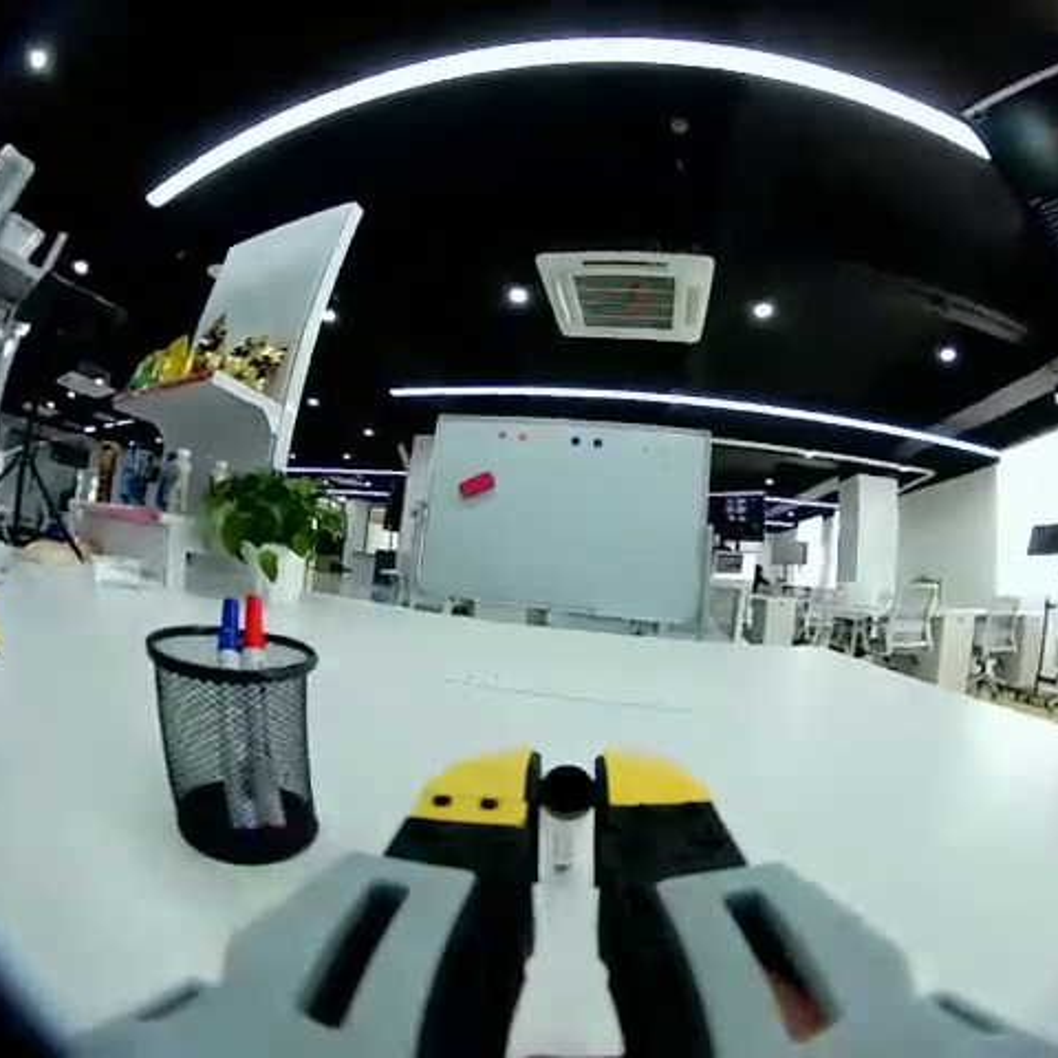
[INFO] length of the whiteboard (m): 0.866
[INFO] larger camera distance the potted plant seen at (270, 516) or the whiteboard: whiteboard
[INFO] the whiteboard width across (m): 0.587
